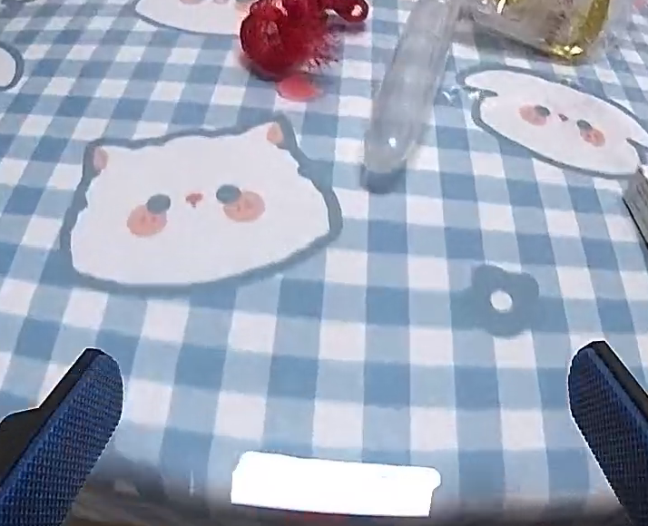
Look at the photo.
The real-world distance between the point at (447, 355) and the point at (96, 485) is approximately 12.3 cm.
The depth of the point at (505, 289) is 19.8 cm.
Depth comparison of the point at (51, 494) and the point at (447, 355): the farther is the point at (447, 355).
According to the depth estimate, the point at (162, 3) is 29.6 cm from the camera.
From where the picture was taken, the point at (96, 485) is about 15.8 cm away.
